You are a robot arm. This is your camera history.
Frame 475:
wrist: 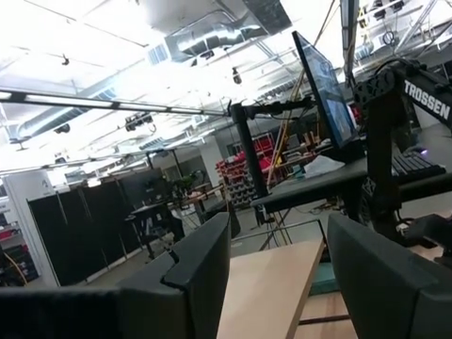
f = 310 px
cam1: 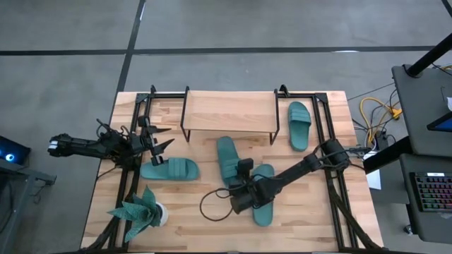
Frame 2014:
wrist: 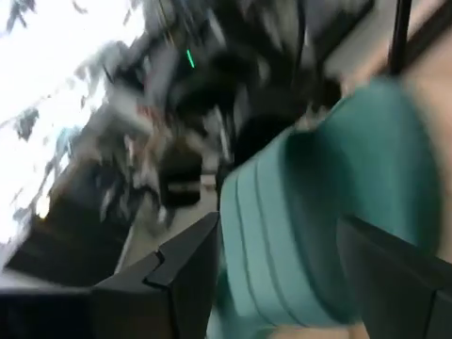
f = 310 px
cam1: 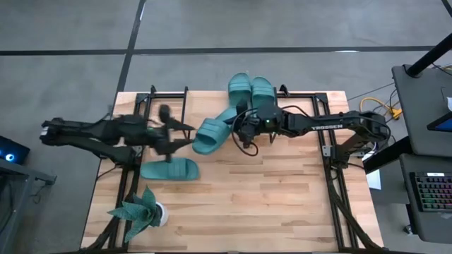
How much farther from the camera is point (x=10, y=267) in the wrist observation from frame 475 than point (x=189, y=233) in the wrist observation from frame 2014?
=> 260.1 cm
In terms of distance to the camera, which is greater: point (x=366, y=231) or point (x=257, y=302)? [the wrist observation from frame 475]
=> Point (x=257, y=302)
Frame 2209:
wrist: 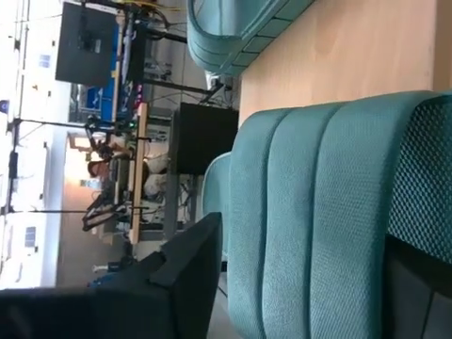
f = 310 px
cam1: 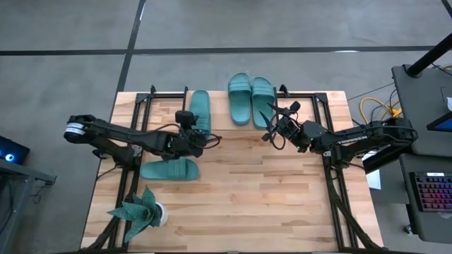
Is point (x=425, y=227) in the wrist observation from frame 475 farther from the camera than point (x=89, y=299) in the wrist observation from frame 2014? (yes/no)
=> Yes
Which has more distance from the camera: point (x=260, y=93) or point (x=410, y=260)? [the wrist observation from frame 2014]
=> Point (x=260, y=93)
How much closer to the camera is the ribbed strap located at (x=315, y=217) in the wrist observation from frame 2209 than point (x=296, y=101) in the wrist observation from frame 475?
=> 185.5 cm
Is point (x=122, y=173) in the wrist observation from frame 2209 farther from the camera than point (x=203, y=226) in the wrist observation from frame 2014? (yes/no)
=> Yes
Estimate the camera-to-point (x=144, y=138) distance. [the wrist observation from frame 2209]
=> 282.7 cm
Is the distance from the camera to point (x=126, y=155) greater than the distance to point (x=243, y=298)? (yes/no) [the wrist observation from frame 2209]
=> Yes
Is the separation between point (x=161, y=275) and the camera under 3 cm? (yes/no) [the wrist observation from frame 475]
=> No
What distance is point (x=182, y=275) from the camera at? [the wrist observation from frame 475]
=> 6.4 cm
